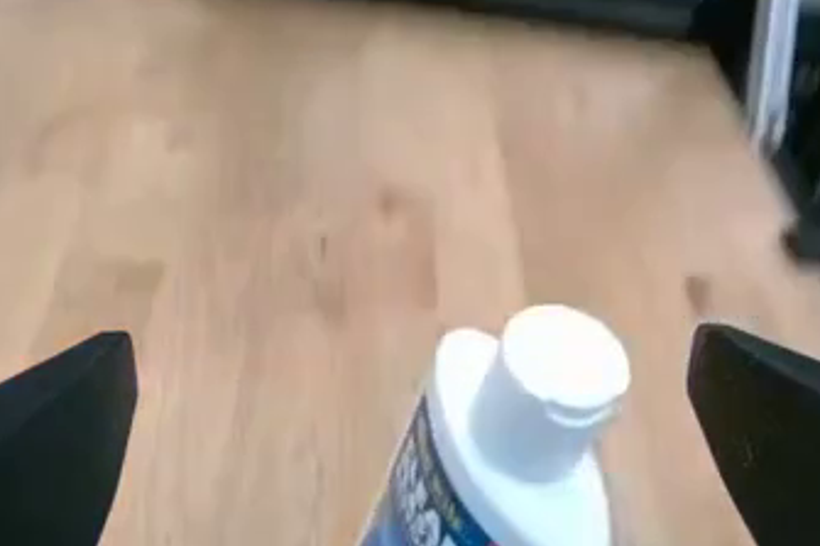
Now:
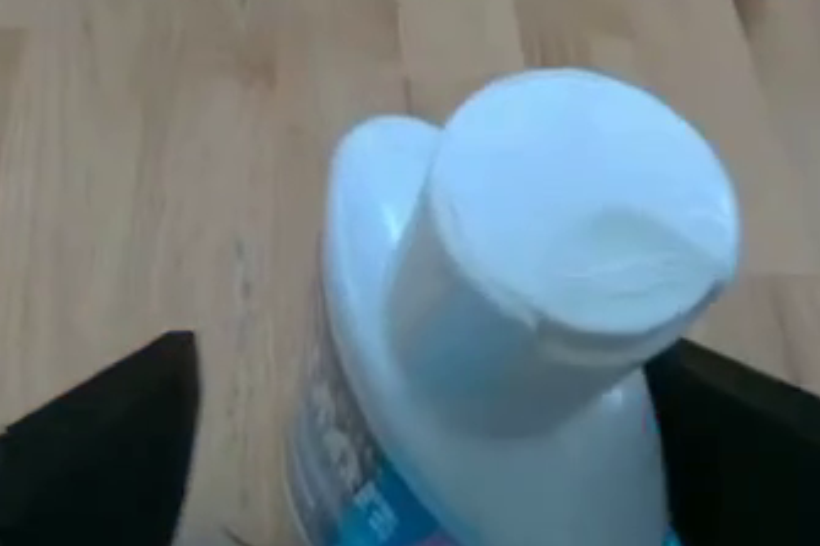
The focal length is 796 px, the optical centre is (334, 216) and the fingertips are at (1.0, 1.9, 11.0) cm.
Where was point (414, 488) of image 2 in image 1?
[481, 520]
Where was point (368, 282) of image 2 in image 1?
[453, 410]
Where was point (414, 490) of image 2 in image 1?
[481, 522]
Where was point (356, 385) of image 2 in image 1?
[449, 466]
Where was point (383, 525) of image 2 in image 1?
out of view
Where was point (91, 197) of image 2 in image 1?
[206, 392]
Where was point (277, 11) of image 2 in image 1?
[348, 268]
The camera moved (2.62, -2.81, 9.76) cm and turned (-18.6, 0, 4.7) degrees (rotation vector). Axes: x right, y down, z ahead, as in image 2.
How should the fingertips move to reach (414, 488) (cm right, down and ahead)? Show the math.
Match in image 1: (481, 520)
Lens distortion: small
Without the rotation = (481, 520) rotated by (18.6, 0, -4.7) degrees = (484, 236)
Disparity in y = 236 − 488 = -252 px
Pixels from centre = 236 − 216 = 20 px
Depth = (focal length × move down − pixels from centre × move ahead) / disparity = (796 × (-2.81) − 20 × 9.76) / (-252) = (-2236.76 − 195.2) / (-252) = -2431.96 / (-252) = 9.7 cm
Right of the camera = (x − centre x) × depth / focal length = (414 − 334) × 9.7 / 796 = 1.0 cm
Down from the camera = (y − centre y) × depth / focal length = (488 − 216) × 9.7 / 796 = 3.3 cm
From the fingertips = (right, down, depth) − fingertips = (1.0, 3.3, 9.7) − (1.0, 1.9, 11.0) = (0.0, 1.4, -1.3) cm
Between the fingers? yes
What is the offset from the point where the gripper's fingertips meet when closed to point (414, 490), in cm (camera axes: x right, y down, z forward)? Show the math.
Match in image 1: (481, 522)
Lens distortion: small
Without the rotation = (481, 522) rotated by (18.6, 0, -4.7) degrees = (484, 238)
Disparity in y = 238 − 490 = -252 px
Pixels from centre = 238 − 216 = 22 px
Depth = (focal length × move down − pixels from centre × move ahead) / disparity = (796 × (-2.81) − 22 × 9.76) / (-252) = (-2236.76 − 214.72) / (-252) = -2451.48 / (-252) = 9.7 cm
Right of the camera = (x − centre x) × depth / focal length = (414 − 334) × 9.7 / 796 = 1.0 cm
Down from the camera = (y − centre y) × depth / focal length = (490 − 216) × 9.7 / 796 = 3.3 cm
From the fingertips = (right, down, depth) − fingertips = (1.0, 3.3, 9.7) − (1.0, 1.9, 11.0) = (0.0, 1.4, -1.3) cm
Between the fingers? yes
